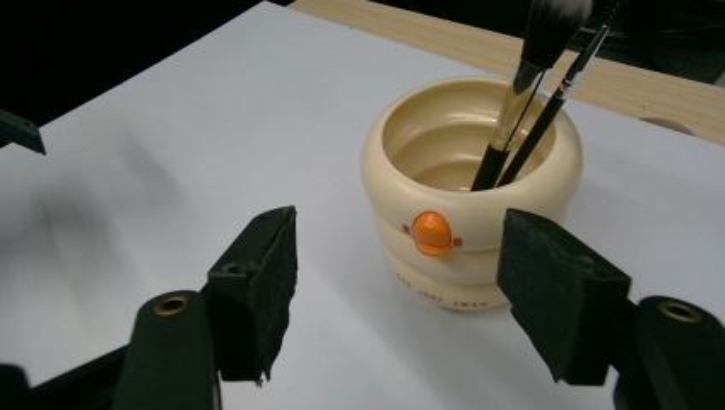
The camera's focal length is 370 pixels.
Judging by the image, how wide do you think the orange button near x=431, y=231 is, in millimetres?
16 mm.

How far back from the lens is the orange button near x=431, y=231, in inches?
6.1 in.

